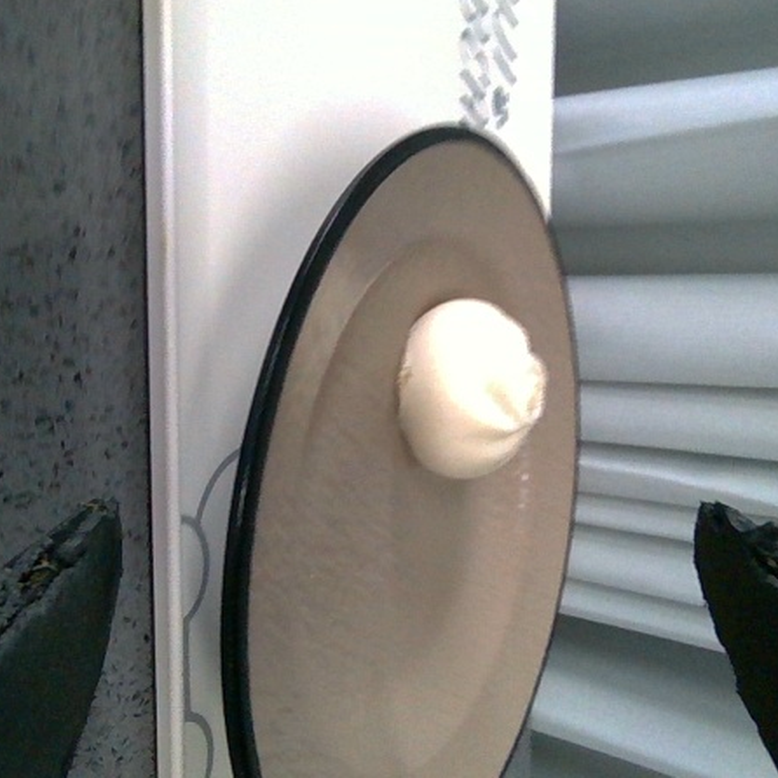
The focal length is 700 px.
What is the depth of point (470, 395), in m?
0.210
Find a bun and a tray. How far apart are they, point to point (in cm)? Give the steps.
Bun: at (473, 386), depth ~ 21.1 cm
Tray: at (286, 150), depth ~ 21.4 cm
Gap in the image plane ~ 9.2 cm
Depth gap = 21.4 - 21.1 = 0.3 cm
Distance = sqrt(gap in the image plane**2 + depth gap**2) = sqrt(9.2**2 + 0.3**2) = 9.2 cm
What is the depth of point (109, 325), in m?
0.164
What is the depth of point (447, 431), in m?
0.213
